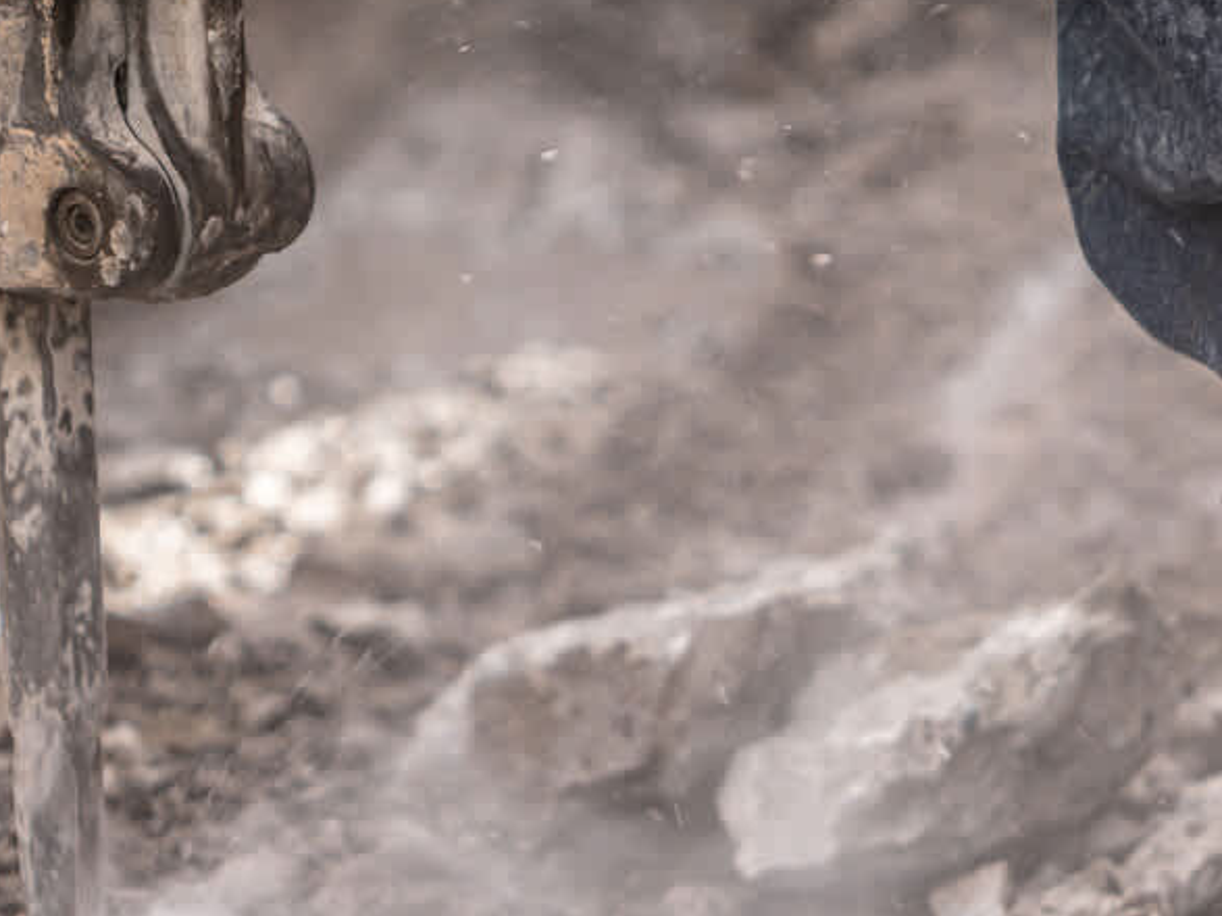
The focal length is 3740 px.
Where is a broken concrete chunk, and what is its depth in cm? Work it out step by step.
Location: (648, 688)
Opposite edges: (417, 769), (885, 600)
Span in the image = √((885 − 417)² + (769 − 600)²) = 498 px
Physical span ≈ 18.9 cm
Distance = focal length × physical span ÷ span in the image = 3740 × 18.9 ÷ 498 = 141.9 cm
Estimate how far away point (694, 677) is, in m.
1.42
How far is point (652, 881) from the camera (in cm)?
140.0
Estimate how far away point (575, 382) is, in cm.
180.0
